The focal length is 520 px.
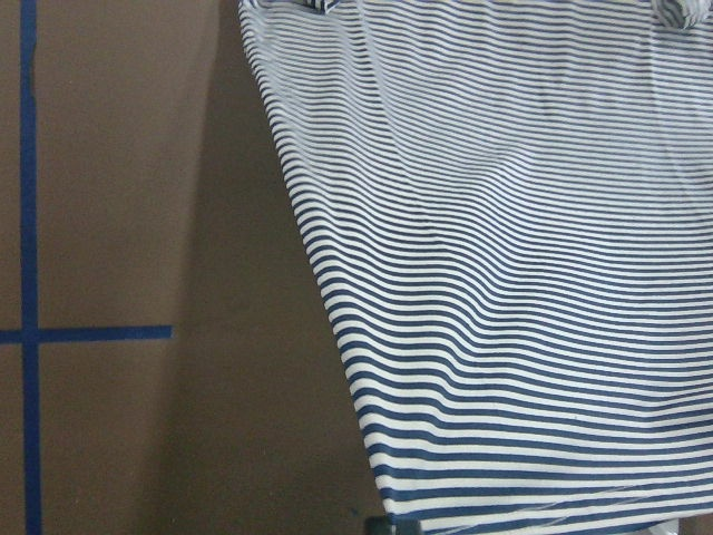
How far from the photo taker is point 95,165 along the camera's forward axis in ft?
1.249

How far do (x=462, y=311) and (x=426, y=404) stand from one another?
61 mm

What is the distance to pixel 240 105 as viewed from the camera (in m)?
0.399

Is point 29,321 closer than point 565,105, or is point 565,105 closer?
point 29,321

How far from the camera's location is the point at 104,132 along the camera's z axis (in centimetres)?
38.2

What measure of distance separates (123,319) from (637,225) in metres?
0.380

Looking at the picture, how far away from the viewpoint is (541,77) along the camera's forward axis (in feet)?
1.414

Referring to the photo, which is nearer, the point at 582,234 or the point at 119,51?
the point at 582,234

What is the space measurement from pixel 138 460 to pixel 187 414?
0.046 m

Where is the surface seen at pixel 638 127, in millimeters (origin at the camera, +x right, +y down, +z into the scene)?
(233, -118, 427)

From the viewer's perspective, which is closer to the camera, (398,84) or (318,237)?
(318,237)

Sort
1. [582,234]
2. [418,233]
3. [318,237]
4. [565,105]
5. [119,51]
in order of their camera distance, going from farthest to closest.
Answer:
[565,105]
[119,51]
[582,234]
[418,233]
[318,237]

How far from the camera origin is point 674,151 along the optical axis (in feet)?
1.374

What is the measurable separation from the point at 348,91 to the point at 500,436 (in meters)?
0.241

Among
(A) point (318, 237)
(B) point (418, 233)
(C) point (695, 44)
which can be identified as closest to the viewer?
(A) point (318, 237)

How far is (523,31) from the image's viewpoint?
1.437ft

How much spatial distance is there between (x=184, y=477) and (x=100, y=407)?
0.079 m

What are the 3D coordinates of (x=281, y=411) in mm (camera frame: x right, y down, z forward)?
(-58, 108, 396)

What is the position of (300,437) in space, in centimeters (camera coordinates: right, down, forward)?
(-4.4, 12.8, 39.8)

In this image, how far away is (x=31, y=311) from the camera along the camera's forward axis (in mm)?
363

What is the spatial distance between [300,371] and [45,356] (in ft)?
0.589

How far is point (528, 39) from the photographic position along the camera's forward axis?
0.438 m

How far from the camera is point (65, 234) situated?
37.4cm
